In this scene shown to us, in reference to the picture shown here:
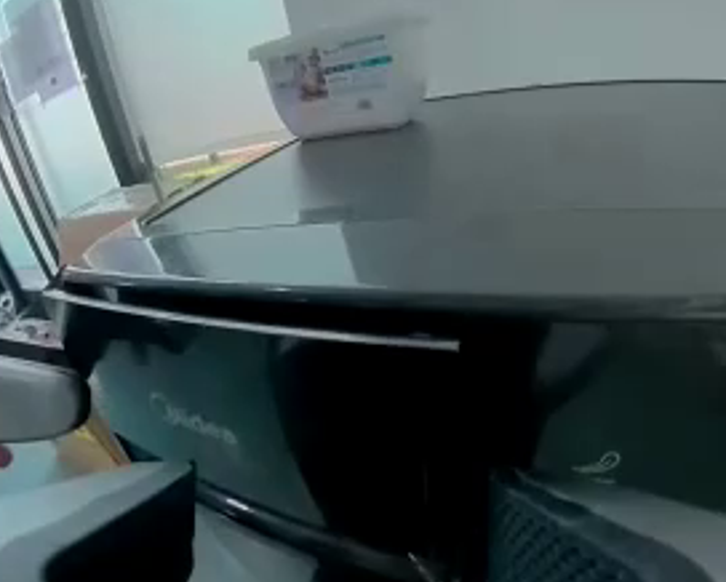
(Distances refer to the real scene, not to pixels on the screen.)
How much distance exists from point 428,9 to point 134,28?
1062 millimetres

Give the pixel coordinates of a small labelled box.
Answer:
[337, 73]

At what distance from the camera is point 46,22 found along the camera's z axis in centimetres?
116.6

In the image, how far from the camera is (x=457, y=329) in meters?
0.089

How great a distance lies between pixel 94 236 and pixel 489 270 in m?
1.301

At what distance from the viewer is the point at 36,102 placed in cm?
138.7

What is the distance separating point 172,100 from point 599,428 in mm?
1518

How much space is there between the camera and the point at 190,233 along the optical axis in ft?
0.456

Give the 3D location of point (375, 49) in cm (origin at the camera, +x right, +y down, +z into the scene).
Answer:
(1.1, -19.0, 28.7)

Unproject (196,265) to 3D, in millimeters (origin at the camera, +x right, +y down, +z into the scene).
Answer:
(-52, -8, 118)

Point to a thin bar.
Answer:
[321, 543]

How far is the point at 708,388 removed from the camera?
0.235 ft

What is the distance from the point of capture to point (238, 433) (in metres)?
0.113

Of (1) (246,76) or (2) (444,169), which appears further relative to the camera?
(1) (246,76)

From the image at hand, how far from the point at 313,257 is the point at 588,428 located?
8.2 cm

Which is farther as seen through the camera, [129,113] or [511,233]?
[129,113]

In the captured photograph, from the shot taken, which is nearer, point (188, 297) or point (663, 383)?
point (663, 383)

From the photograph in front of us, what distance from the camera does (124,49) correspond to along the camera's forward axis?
116.5 centimetres

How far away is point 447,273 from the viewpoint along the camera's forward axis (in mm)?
97
